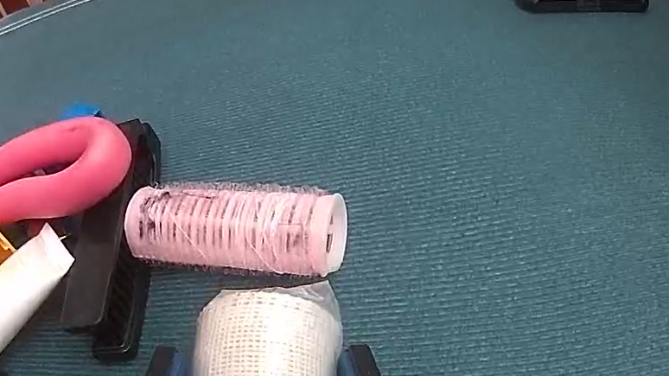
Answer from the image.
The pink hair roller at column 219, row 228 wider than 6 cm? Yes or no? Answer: No
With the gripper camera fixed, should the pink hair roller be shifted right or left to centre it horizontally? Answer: Right
